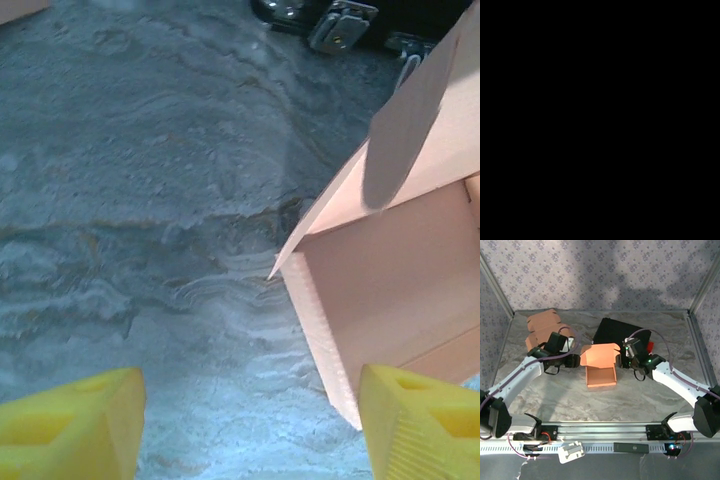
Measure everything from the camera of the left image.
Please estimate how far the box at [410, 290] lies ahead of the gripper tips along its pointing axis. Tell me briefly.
150 mm ahead.
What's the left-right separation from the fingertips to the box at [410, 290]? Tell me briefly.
106 mm right.
